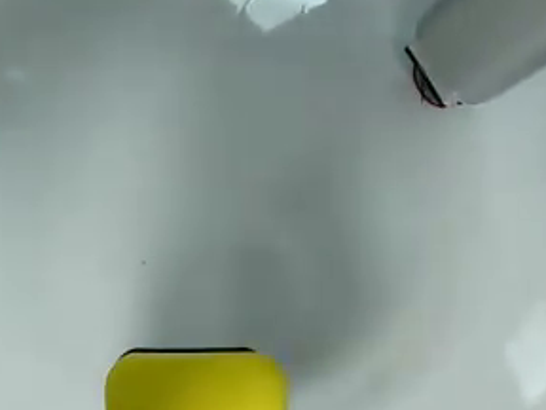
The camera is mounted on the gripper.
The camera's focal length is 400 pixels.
The 3D distance between point column 55, row 185 and point column 21, row 95 comes to 5.6 cm.
From where the picture was taken, point column 55, row 185 is about 16.2 cm away.
Of the two, point column 29, row 308 and point column 408, row 95, the one nearest the camera is point column 29, row 308.
Point column 351, row 369 and point column 433, row 367 are 4.5 cm apart.
The distance between the camera and point column 21, row 95 comes out to 16.9 cm.
Point column 414, row 183 sits 19.1 cm from the camera.
